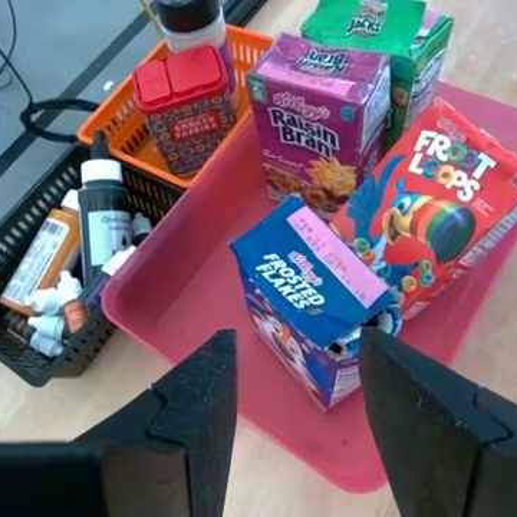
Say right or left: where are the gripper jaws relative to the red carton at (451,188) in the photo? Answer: left
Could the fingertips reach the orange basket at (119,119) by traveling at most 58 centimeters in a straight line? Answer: yes
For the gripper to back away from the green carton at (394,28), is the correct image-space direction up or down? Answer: down
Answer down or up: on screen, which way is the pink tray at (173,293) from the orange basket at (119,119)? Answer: down
